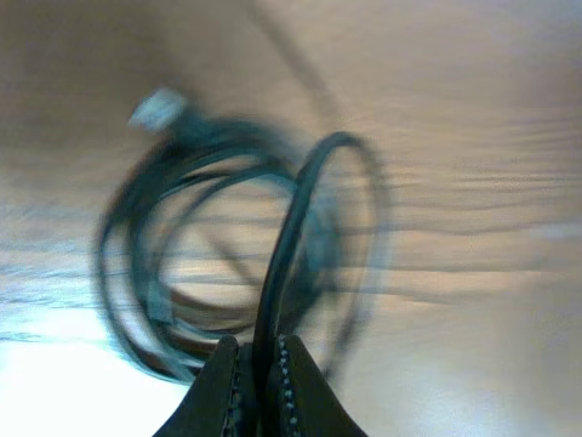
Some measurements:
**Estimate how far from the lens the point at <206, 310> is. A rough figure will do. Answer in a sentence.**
The distance from the camera to the point at <206, 310> is 0.18 m.

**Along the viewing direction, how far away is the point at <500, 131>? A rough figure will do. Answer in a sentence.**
The z-distance from the camera to the point at <500, 131> is 0.26 m.

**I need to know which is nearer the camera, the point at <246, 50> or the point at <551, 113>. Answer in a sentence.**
In the depth comparison of the point at <246, 50> and the point at <551, 113>, the closer one is the point at <246, 50>.

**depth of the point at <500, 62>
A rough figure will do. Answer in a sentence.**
Relative to the camera, the point at <500, 62> sits at a depth of 0.25 m.

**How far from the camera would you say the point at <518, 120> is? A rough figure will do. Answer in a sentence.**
From where the picture was taken, the point at <518, 120> is about 0.27 m away.

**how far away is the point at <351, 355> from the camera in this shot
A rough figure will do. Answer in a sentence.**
The distance between the lens and the point at <351, 355> is 0.22 m.

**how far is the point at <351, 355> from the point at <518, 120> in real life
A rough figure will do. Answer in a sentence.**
The Euclidean distance from the point at <518, 120> to the point at <351, 355> measures 0.19 m.

